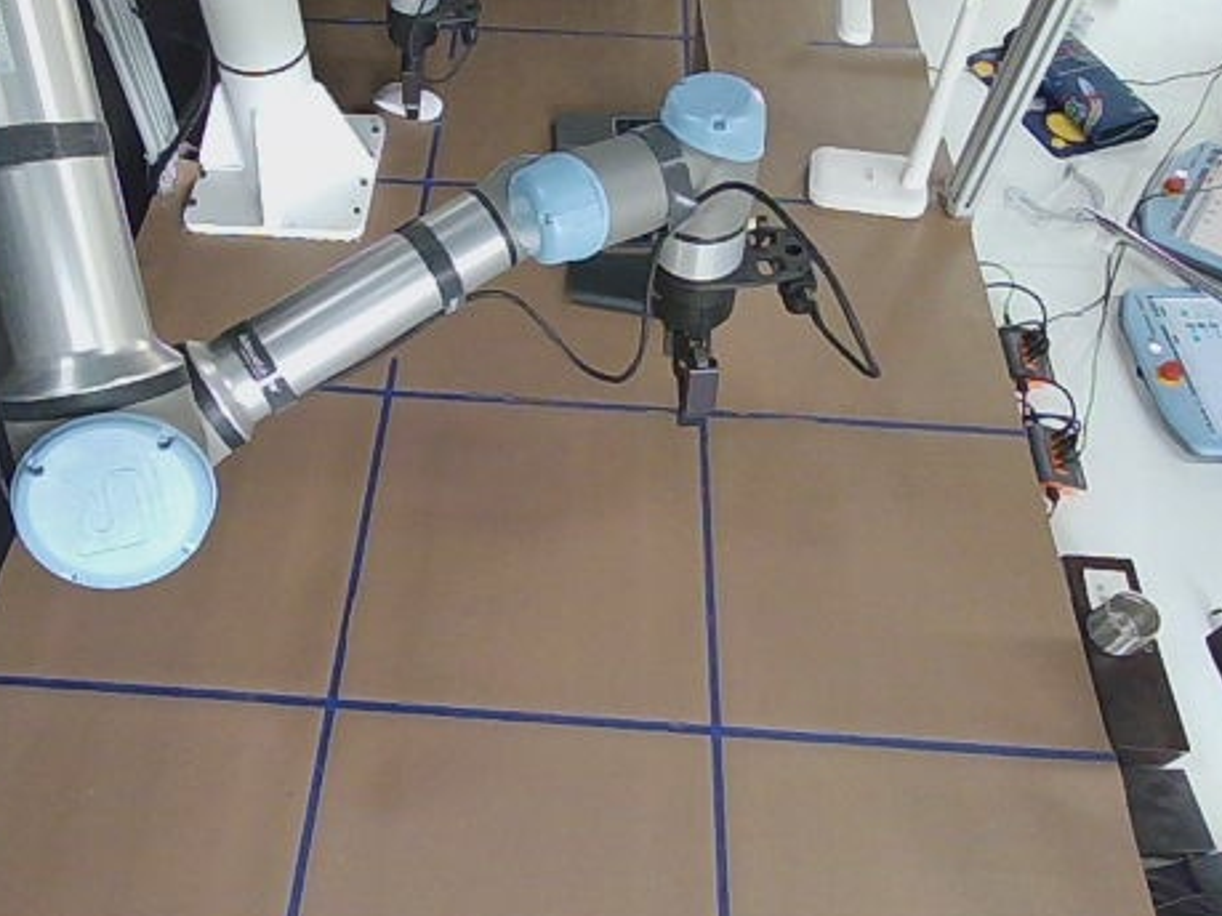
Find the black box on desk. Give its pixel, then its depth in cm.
(1122, 624), 108.2 cm
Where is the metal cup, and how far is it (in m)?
(1124, 621), 1.087 m
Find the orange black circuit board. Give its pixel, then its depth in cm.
(1026, 347), 138.0 cm
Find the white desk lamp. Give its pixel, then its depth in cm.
(834, 177), 145.8 cm
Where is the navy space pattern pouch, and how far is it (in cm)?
(1076, 102), 172.3 cm
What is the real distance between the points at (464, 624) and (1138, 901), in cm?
69.6
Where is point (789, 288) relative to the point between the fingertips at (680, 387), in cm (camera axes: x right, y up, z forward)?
6.9, 7.7, -13.7
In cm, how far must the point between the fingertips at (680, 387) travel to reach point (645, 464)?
24.3
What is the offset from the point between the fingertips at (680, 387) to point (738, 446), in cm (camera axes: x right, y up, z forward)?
11.2, -6.1, 24.2
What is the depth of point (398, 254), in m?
0.794
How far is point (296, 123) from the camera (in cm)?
135.5
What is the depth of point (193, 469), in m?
0.609
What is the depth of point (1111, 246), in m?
1.552
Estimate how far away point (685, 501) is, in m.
1.162
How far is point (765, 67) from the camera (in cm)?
165.5
